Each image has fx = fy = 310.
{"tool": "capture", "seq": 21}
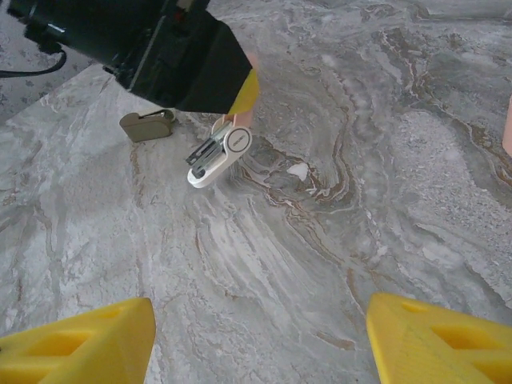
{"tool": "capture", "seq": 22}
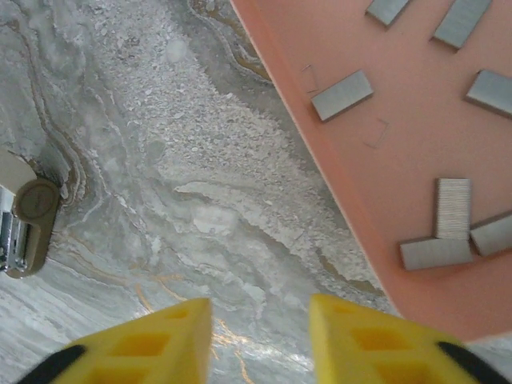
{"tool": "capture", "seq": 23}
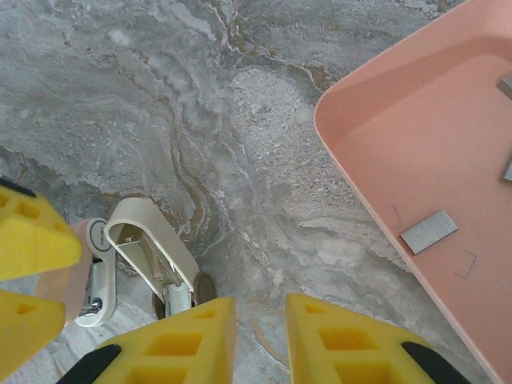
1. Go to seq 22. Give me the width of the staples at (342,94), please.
0.5 inches
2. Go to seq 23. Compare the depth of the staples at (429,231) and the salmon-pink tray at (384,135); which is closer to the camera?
The staples
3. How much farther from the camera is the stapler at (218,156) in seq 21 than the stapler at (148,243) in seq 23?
4.4 inches
